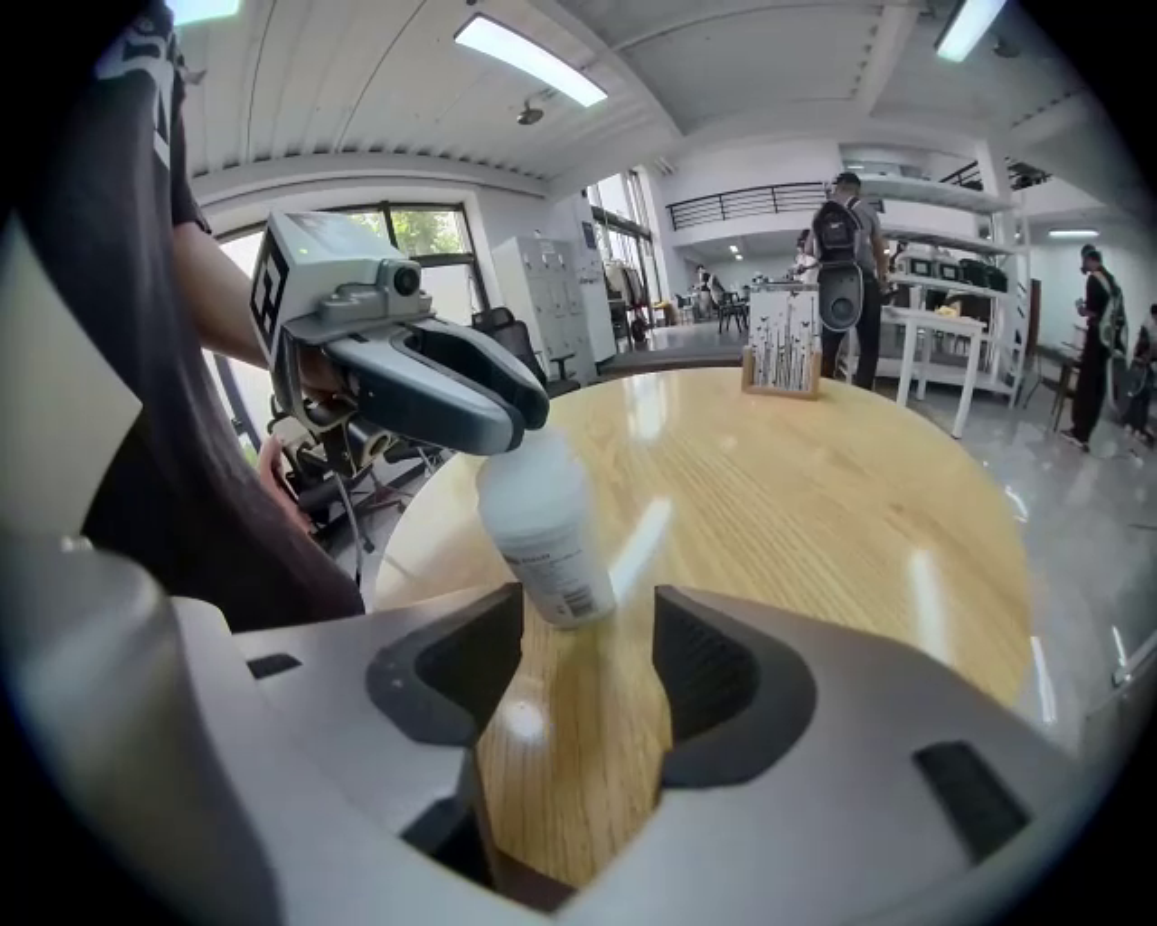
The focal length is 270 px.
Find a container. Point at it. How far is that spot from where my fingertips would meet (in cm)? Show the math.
Where the fingertips would meet: at (569, 583), depth ≈ 10.7 cm
Container: at (543, 516), depth ≈ 9.7 cm
Ahead = object depth - fingertip depth = 9.7 - 10.7 = -1.0 cm
Right of the fingertips ≈ -0.9 cm
Down from the fingertips ≈ -3.1 cm
Straight-line distance = sqrt(ahead^2 + right^2 + down^2) = sqrt((-1.0)^2 + (-0.9)^2 + (-3.1)^2) = 3.4 cm
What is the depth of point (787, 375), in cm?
30.3
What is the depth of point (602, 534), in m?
0.191
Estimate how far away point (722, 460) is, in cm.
23.2
